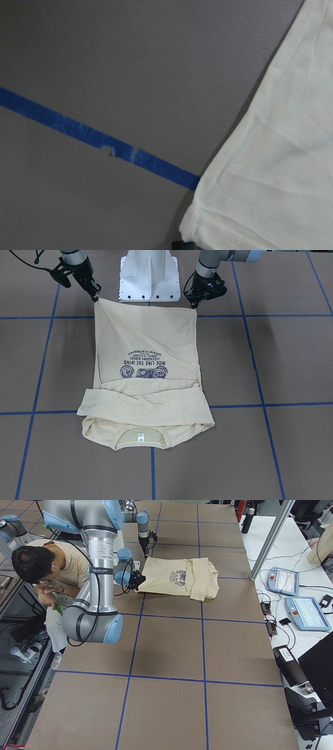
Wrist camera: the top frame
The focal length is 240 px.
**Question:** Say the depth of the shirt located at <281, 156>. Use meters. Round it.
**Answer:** approximately 0.16 meters

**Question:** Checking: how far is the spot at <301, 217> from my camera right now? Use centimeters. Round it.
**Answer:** approximately 17 centimeters

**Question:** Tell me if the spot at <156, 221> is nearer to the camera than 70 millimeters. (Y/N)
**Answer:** N

